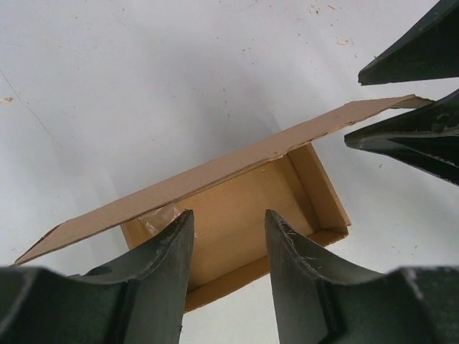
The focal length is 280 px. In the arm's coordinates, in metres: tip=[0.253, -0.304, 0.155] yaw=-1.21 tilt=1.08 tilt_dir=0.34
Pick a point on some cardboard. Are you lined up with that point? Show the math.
Cardboard: pixel (276, 173)
Where the gripper would land if lowered vertically: (224, 218)
Gap right in the image ≈ 0.057 m
Gap up in the image ≈ 0.048 m
Image right, in the arm's axes = (cos(yaw), sin(yaw)) = (cos(-1.21), sin(-1.21)) = (0.353, -0.936)
Image up, in the arm's axes = (-sin(yaw), cos(yaw)) = (0.936, 0.353)
Move = gap right × image right + gap up × image up = 0.057 × (0.353, -0.936) + 0.048 × (0.936, 0.353) = (0.065, -0.036) m
New position = tip + move = (0.253, -0.304) + (0.065, -0.036) = (0.318, -0.340) m
Length of the move = √(0.065² + (-0.036)²) = 0.074 m
Lined up (within 0.02 m)? 0.074 ≥ 0.02, so no
